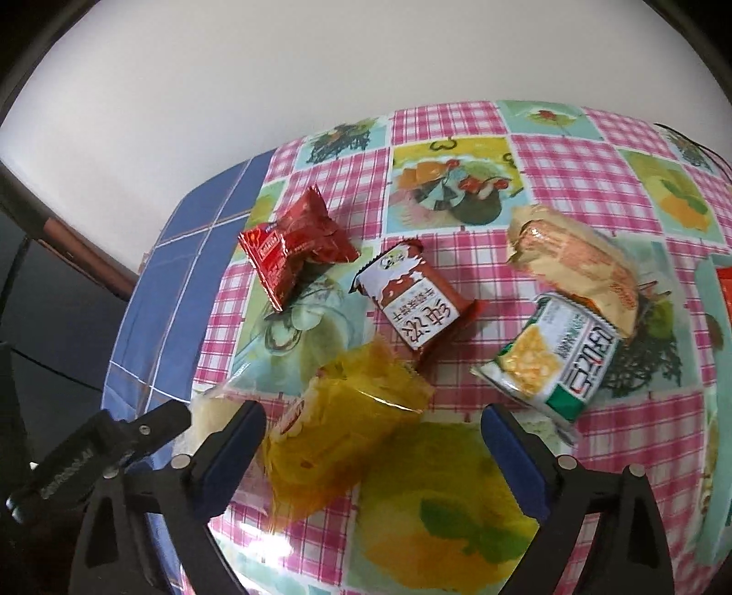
What distance separates the green corn packet seen at column 554, row 362 from the camera? -> The depth is 11.2 cm.
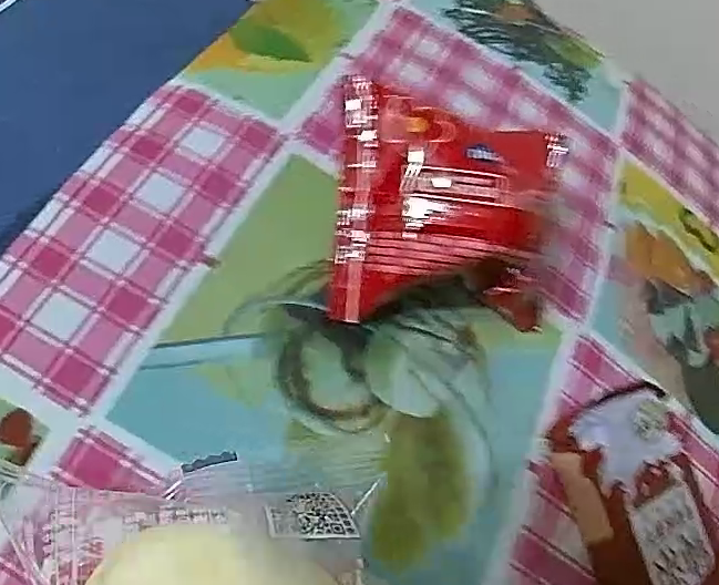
What distance separates pixel column 609, row 238 from the camera? -> The depth is 27.4 cm.
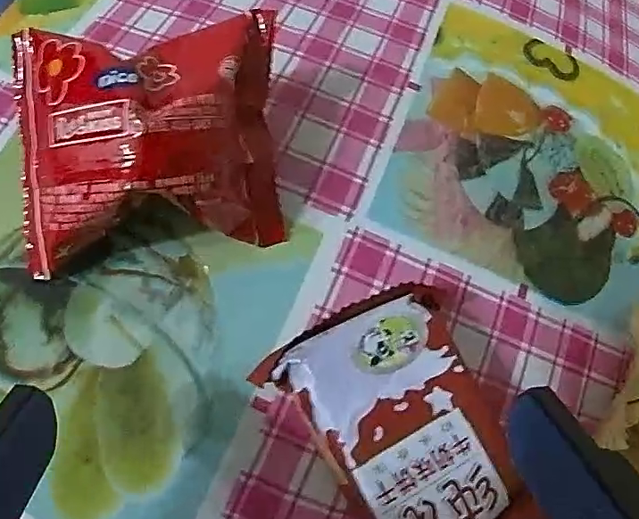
What distance separates the red packet seen at column 139, row 140 from the camera? -> The depth is 12.3 cm.
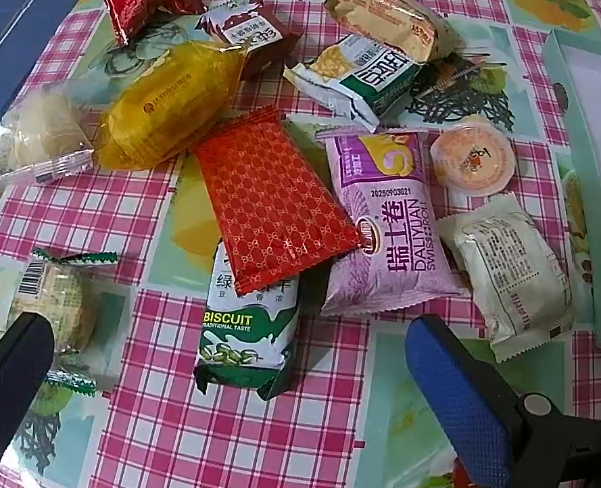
What distance separates the pink-checked fruit-print tablecloth seen at column 230, row 443 from the camera? -> The depth is 17.7 cm.
